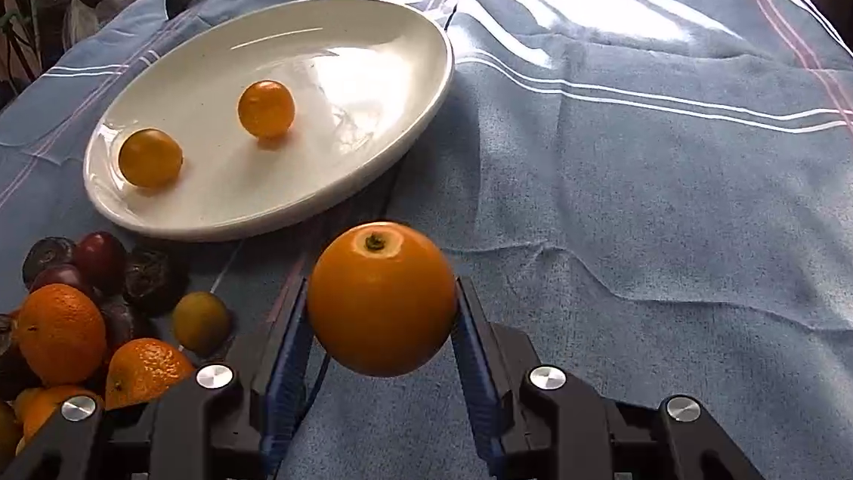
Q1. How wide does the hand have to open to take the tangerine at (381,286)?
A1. roughly 34 millimeters

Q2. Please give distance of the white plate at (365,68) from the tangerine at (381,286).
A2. roughly 255 millimeters

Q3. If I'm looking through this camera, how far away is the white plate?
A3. roughly 330 millimeters

